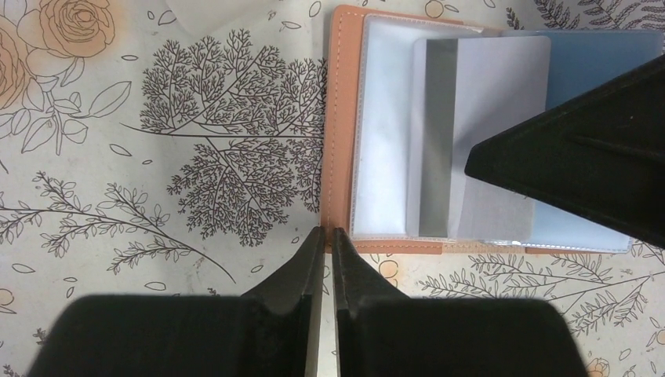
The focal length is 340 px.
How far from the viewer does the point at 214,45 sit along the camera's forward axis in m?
0.138

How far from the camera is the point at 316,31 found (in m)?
0.143

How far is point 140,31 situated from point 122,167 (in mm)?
55

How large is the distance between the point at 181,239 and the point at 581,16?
0.213m

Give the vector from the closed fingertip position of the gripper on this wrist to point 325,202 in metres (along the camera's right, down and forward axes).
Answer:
(-0.002, -0.014, 0.001)

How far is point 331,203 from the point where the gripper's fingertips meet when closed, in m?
0.014

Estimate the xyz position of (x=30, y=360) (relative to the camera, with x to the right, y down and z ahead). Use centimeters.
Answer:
(-12.9, 7.1, 14.2)

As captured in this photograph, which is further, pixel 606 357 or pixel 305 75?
pixel 606 357

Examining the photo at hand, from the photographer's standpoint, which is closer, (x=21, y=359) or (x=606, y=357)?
(x=21, y=359)

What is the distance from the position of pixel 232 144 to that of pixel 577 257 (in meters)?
0.181

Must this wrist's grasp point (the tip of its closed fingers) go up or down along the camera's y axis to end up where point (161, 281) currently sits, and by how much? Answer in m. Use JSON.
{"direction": "down", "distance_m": 0.020}

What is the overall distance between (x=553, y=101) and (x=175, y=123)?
15.8 centimetres

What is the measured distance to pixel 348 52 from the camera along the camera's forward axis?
14.3 centimetres

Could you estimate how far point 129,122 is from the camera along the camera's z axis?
0.448 feet

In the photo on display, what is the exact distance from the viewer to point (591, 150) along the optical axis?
0.354 feet

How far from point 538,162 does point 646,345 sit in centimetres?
15.7

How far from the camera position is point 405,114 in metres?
0.147

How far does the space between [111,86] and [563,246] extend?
20.3 cm

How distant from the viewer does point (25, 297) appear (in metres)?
0.138

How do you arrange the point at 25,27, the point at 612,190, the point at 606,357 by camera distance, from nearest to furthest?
the point at 612,190 → the point at 25,27 → the point at 606,357

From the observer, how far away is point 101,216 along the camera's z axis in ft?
0.457

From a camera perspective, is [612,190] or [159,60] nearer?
[612,190]

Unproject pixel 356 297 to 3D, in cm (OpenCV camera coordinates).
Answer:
(0.5, 2.3, 7.5)

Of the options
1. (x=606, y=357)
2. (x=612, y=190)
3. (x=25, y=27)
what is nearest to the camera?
(x=612, y=190)

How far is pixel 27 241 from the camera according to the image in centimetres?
13.6

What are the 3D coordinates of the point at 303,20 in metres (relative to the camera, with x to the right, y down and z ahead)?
(-0.013, -0.072, 0.142)

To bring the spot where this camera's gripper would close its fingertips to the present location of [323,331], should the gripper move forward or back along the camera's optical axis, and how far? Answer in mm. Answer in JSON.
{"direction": "back", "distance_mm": 51}
